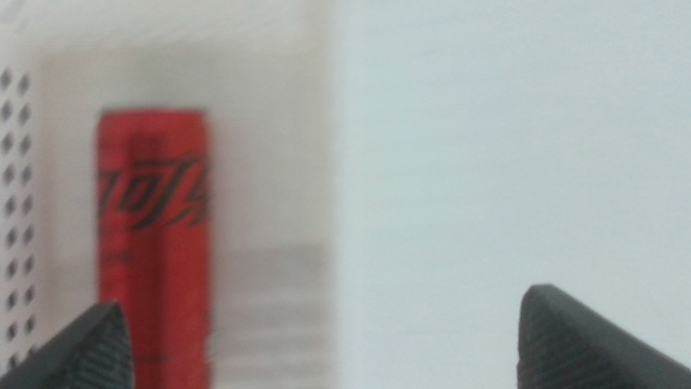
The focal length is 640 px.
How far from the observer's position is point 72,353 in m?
0.093

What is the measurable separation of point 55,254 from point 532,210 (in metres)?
0.255

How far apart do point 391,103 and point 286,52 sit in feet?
0.209

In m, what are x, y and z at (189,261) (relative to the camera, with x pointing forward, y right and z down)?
(0.283, -0.070, 0.030)

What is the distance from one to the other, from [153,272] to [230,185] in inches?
3.17

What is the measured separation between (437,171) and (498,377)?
0.114 meters

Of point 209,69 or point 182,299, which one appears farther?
point 209,69

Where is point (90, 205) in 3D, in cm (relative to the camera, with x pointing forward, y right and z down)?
(33.2, -13.4, 0.6)

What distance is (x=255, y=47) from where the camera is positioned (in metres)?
0.341

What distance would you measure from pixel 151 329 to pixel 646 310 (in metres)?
0.251

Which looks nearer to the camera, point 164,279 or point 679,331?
point 164,279

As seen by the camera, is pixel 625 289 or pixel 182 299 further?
pixel 625 289

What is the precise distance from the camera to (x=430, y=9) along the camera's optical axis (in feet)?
1.152

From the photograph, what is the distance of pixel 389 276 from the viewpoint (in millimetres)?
350

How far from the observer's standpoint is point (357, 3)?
352 millimetres

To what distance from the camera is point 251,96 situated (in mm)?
341

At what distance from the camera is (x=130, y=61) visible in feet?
1.096

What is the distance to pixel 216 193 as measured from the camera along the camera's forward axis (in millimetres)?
341

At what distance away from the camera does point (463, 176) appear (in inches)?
13.76

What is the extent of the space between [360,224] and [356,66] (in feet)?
0.286

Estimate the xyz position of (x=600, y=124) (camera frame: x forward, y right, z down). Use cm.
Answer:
(34.6, 13.5, -3.7)
